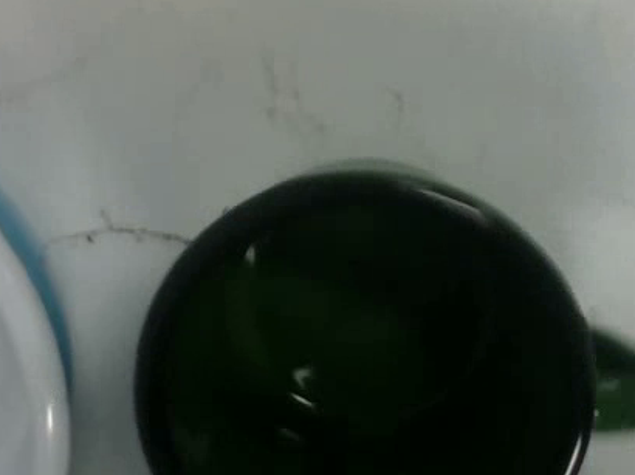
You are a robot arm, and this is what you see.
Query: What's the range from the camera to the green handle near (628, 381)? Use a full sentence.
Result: The z-distance from the camera to the green handle near (628, 381) is 26.5 cm.
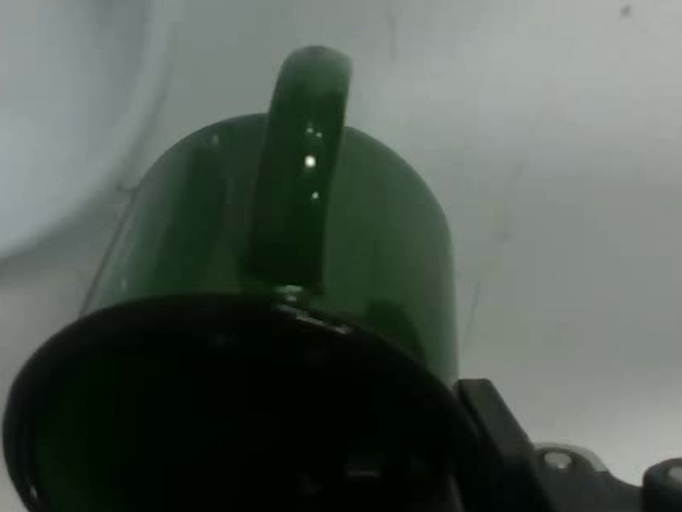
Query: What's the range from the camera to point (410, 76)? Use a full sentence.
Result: The z-distance from the camera to point (410, 76) is 30.6 cm.
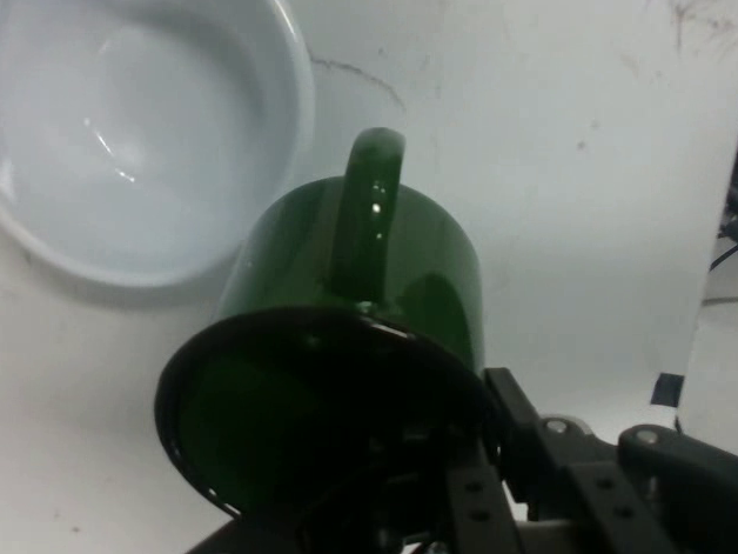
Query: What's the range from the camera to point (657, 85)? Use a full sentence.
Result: The z-distance from the camera to point (657, 85) is 33.8 cm.
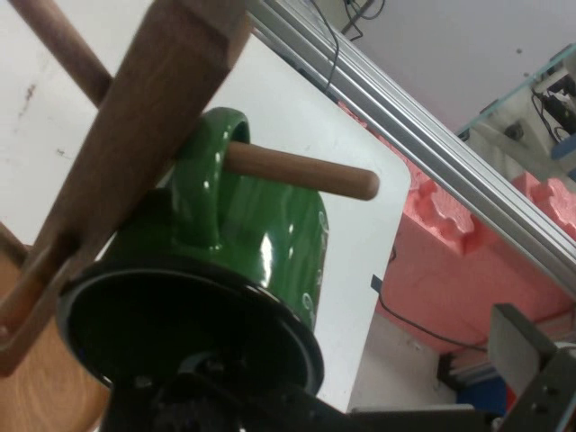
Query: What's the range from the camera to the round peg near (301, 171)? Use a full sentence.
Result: The z-distance from the camera to the round peg near (301, 171) is 15.7 cm.
